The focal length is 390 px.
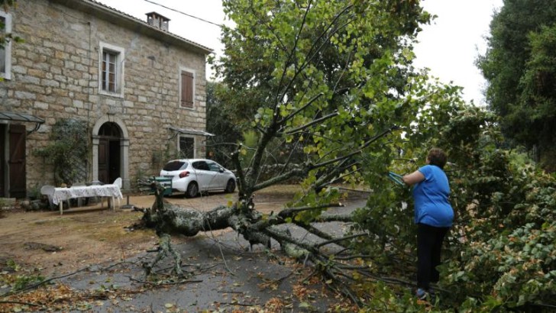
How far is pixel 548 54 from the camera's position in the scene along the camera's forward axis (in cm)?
1345

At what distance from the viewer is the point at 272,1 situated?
4828 mm

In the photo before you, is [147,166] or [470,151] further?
[147,166]

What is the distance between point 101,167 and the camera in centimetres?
1344

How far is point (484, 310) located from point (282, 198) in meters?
11.5

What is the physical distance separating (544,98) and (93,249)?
1502 centimetres

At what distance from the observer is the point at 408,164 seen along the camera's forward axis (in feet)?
15.7

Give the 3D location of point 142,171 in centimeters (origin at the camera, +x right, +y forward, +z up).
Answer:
(-502, 1441, -55)

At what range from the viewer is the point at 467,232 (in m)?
3.90

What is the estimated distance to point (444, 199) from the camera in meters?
3.73

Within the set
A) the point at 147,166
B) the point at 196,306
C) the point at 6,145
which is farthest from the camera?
the point at 147,166

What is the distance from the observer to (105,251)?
5.79m

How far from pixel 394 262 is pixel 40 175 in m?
11.0

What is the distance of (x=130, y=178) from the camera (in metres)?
14.1

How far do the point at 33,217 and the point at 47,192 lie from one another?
1.08 metres

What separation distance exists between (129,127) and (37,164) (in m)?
3.47

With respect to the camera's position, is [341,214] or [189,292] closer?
[189,292]

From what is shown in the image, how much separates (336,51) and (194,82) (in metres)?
7.12

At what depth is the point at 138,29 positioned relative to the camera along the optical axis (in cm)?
1444

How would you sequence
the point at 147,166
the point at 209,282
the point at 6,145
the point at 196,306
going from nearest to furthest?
1. the point at 196,306
2. the point at 209,282
3. the point at 6,145
4. the point at 147,166

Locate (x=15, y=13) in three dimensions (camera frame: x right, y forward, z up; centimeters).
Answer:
(-737, 1092, 402)

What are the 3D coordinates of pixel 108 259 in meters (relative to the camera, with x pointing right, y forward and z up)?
(-2.35, 5.37, -1.42)
